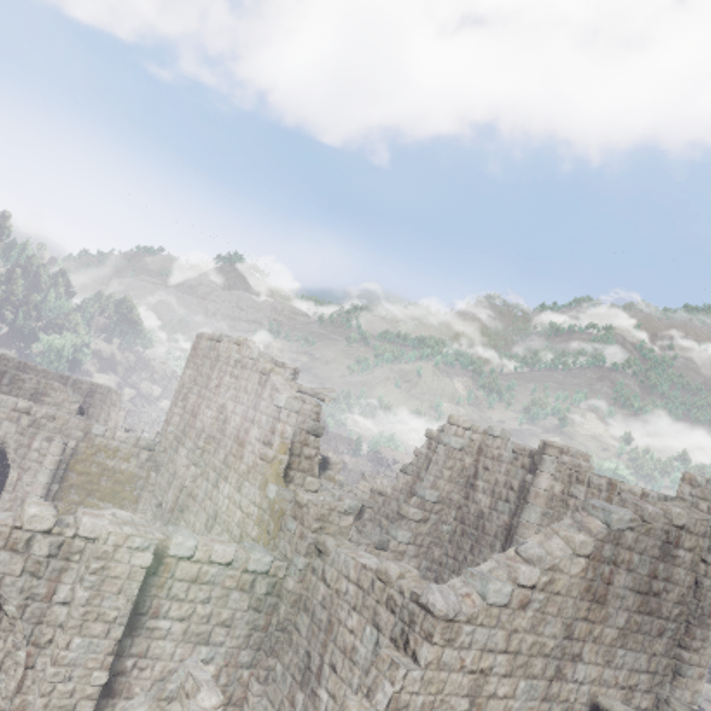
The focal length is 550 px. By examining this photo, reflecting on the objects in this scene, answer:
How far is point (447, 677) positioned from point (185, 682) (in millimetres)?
5418

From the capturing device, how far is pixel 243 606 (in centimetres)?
1463

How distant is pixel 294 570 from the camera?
15150 millimetres

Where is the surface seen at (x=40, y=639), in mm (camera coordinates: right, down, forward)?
(-6982, 6253, 11870)

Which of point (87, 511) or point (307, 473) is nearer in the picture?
point (87, 511)

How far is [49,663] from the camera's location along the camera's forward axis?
38.9ft

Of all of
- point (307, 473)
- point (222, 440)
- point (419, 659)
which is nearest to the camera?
point (419, 659)

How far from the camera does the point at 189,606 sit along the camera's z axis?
542 inches

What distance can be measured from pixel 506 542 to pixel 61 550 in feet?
52.4

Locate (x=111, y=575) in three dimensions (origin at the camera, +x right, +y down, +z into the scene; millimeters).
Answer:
(-5573, 4972, 12284)

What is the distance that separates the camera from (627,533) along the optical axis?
14972 mm

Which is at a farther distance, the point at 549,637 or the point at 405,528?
the point at 405,528

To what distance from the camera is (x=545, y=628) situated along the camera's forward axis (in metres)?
13.5

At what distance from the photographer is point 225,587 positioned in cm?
1430

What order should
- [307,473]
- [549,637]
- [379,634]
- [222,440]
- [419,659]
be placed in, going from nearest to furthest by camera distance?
1. [419,659]
2. [379,634]
3. [549,637]
4. [307,473]
5. [222,440]

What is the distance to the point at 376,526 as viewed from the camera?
27.7 metres

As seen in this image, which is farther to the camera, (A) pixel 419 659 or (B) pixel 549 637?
(B) pixel 549 637

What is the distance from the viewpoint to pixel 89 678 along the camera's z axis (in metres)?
12.2

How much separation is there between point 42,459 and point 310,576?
1560 centimetres

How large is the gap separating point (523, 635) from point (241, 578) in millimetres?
6789

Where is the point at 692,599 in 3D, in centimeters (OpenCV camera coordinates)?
(905, 662, 1677)

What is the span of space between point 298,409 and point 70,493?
13.1 meters

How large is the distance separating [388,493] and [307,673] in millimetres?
13952
